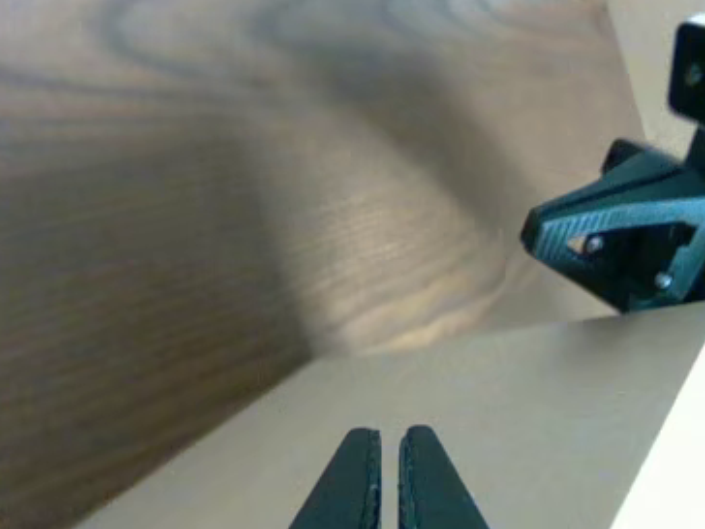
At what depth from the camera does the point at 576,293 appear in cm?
66.0

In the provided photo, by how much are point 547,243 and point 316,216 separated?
203 mm

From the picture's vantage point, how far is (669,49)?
85.8 cm

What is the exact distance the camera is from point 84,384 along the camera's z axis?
29.2 centimetres

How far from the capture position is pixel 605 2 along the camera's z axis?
2.935 feet

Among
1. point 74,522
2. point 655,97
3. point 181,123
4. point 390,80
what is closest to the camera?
point 74,522

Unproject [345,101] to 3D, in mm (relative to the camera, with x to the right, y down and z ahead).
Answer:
(-5, -118, 450)

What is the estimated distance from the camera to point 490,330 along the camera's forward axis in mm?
533

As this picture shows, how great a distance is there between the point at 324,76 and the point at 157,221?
0.568ft

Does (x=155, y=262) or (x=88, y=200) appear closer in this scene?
(x=88, y=200)

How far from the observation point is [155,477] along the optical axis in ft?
1.00

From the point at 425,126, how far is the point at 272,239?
197mm

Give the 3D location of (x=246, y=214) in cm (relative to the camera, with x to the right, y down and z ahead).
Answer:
(-6.1, -3.0, 37.2)

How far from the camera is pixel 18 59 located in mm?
293

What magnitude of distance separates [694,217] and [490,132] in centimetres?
36.9

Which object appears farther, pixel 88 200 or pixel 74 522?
pixel 88 200

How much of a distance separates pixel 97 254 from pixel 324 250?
0.15 m

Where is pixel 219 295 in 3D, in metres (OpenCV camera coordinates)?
(-0.072, 0.017, 0.350)

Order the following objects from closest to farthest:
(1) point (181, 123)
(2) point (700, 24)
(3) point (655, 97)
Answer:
(2) point (700, 24), (1) point (181, 123), (3) point (655, 97)

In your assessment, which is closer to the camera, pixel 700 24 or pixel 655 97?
pixel 700 24

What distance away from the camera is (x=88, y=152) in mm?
310

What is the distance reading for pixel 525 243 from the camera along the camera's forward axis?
239 millimetres

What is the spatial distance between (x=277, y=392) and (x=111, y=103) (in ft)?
0.58
